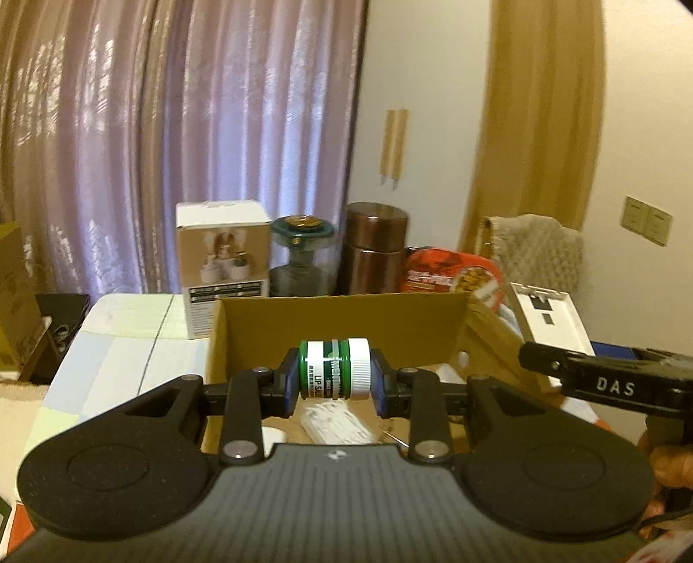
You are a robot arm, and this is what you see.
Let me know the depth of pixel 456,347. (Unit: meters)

It's roughly 0.47 meters from the lens.

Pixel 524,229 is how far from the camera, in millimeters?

That's 670 millimeters.

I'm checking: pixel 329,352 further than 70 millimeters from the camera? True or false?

true

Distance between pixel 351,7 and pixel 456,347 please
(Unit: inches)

They're about 54 inches apart.

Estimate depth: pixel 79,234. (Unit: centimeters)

It's 109 centimeters away.

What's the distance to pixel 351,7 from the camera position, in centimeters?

Estimated at 101 centimeters.

